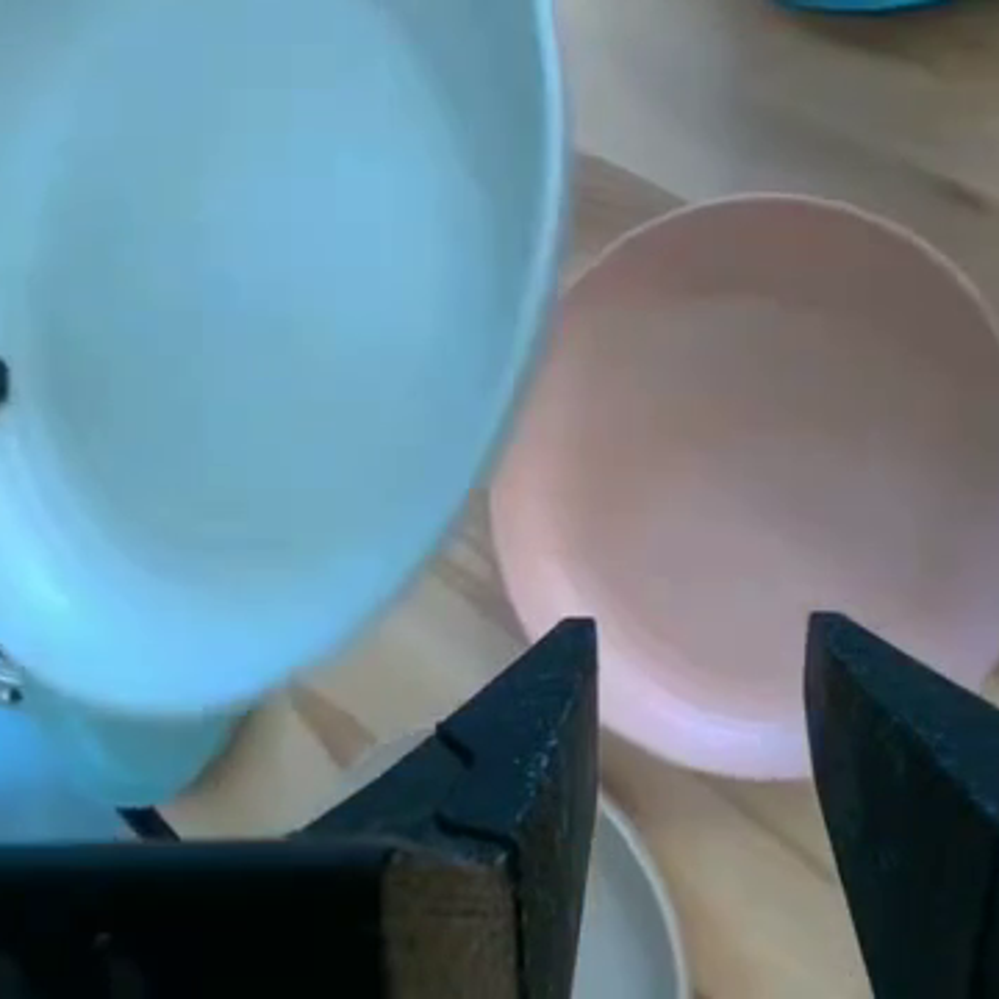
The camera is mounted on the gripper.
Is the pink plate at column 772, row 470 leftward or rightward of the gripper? right
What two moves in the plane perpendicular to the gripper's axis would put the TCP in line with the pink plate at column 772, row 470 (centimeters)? 4.5 to the right, then 4.9 down
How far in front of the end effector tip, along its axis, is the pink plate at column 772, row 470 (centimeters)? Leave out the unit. 21.4
